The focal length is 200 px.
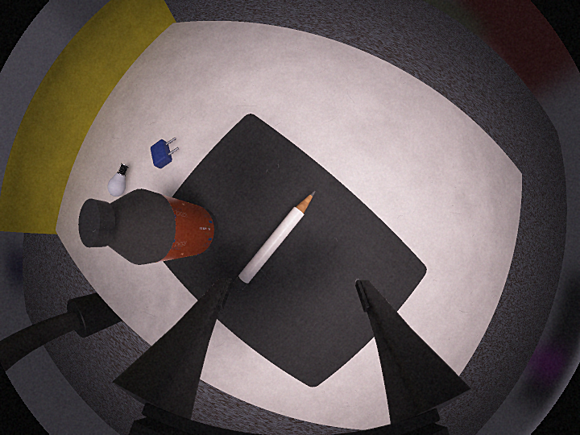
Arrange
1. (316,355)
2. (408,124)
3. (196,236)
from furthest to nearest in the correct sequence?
(408,124) → (316,355) → (196,236)

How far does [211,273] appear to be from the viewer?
23.3 cm

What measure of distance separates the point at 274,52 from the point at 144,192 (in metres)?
0.30

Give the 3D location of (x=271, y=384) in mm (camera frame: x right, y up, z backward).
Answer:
(-26, -240, -219)

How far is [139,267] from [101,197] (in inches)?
6.26

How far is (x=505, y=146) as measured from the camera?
3.832ft

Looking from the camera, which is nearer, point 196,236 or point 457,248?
point 196,236

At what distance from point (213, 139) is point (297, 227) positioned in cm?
16.6

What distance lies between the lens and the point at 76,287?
3.886 feet

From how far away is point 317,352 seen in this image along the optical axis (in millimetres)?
221

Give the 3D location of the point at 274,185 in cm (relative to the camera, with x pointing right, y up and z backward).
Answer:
(-1.9, 3.8, -24.0)

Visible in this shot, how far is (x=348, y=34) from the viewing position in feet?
4.26

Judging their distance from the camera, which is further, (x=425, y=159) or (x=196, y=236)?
(x=425, y=159)

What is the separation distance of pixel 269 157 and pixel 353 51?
10.17 inches

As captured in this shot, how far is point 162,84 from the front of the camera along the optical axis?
0.27 metres

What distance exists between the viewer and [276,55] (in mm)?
260

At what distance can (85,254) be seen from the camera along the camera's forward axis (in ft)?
0.80
